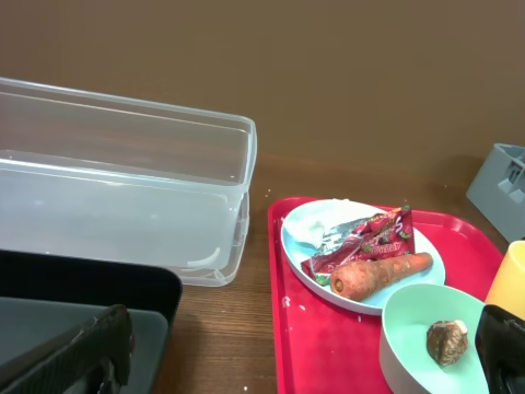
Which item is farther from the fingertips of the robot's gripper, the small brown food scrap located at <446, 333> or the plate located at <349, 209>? The plate
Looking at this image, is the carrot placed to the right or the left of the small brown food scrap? Left
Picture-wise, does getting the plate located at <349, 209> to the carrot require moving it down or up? Down
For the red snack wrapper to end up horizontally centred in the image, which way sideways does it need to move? Left
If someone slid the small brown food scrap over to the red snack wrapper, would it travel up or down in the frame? Up
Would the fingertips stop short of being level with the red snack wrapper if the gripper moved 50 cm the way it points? No
